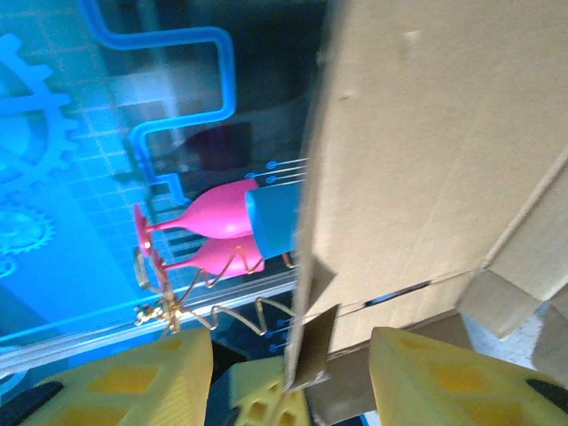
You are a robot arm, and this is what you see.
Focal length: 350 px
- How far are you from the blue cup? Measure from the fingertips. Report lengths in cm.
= 29.4
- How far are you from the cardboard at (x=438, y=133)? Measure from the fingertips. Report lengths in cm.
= 10.9
